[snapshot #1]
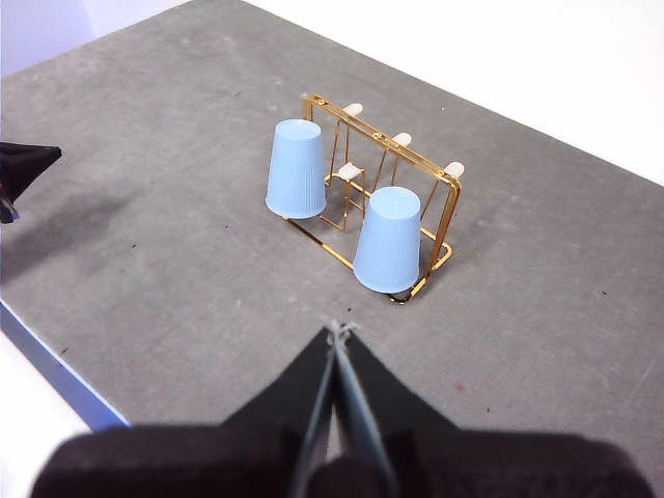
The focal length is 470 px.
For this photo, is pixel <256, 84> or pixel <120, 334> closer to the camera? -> Pixel <120, 334>.
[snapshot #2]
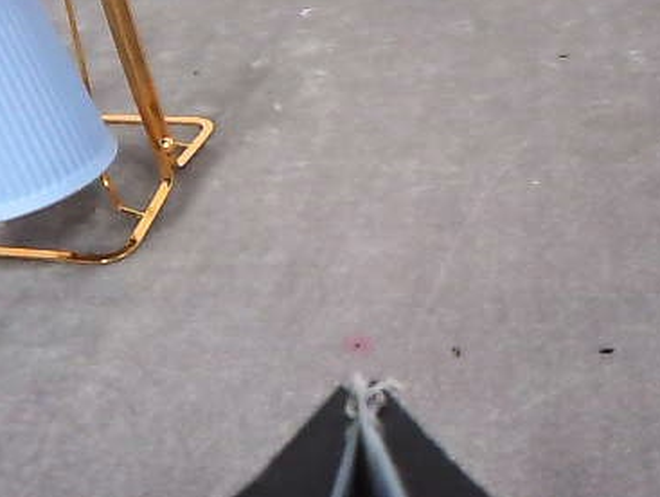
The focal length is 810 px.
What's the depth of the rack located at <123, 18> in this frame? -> Roughly 359 millimetres.
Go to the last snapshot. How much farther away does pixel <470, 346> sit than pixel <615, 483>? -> Roughly 52 millimetres.
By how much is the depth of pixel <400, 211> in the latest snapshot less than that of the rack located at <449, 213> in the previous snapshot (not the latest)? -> 168 millimetres.
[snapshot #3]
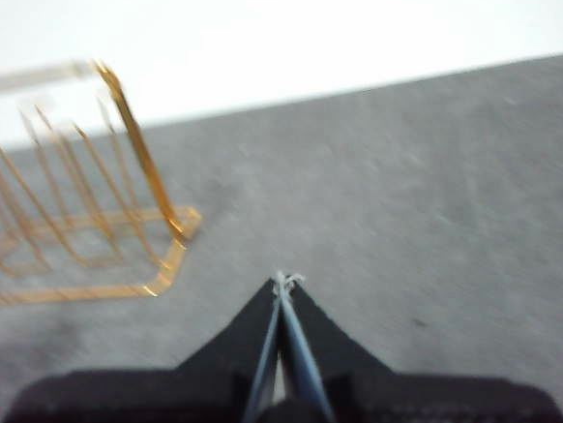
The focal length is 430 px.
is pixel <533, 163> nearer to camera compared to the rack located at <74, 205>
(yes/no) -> Yes.
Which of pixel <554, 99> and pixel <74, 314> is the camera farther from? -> Pixel <554, 99>.
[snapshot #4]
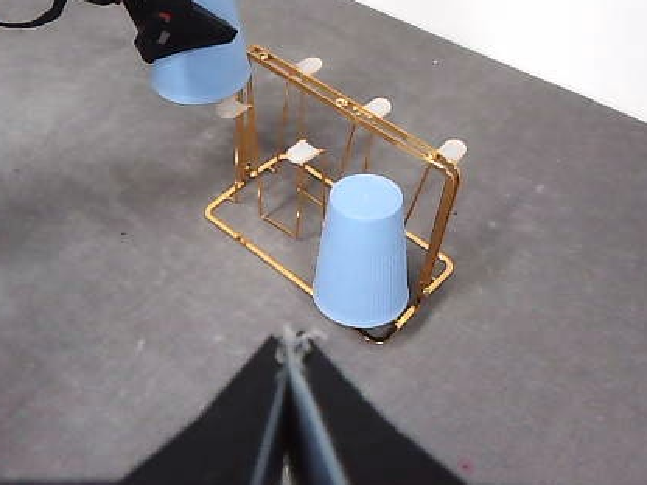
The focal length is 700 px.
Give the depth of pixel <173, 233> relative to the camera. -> Roughly 676 millimetres.
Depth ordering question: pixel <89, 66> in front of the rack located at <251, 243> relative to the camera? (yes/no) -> No.
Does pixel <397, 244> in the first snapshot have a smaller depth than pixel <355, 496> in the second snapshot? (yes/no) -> No.
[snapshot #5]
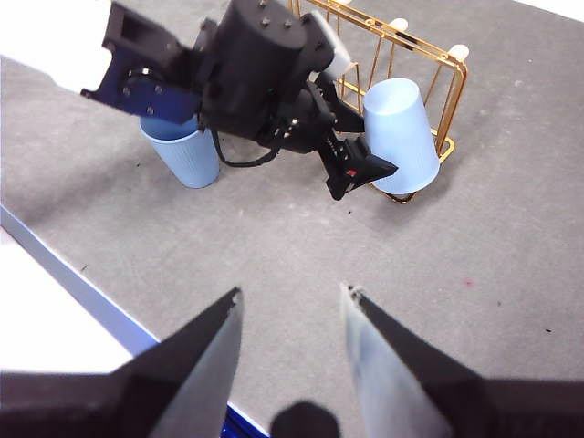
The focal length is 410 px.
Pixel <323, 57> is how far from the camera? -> Roughly 313 millimetres.
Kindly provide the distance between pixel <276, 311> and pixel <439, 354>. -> Roughly 380 millimetres.
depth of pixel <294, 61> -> Roughly 289 millimetres.
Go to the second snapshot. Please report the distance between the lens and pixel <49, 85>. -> Roughly 313 millimetres.
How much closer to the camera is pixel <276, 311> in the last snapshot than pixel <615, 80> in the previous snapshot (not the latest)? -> 385 millimetres.
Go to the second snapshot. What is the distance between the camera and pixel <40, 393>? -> Roughly 302 millimetres.
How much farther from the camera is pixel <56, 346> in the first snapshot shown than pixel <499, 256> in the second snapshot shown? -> 200 millimetres.
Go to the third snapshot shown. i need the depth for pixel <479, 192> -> Roughly 401 millimetres.
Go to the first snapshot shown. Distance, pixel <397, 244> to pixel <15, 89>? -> Roughly 740 millimetres.
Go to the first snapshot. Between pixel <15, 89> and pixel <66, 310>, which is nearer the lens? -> Pixel <66, 310>.
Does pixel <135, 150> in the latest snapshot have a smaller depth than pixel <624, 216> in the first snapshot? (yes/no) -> Yes.
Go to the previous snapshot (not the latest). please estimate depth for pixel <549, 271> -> Roughly 691 millimetres.
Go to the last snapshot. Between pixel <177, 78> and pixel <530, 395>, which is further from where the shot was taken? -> Pixel <177, 78>.
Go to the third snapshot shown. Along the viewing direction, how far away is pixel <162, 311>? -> Roughly 352 millimetres.
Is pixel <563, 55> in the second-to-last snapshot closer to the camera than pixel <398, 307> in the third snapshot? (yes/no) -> No.
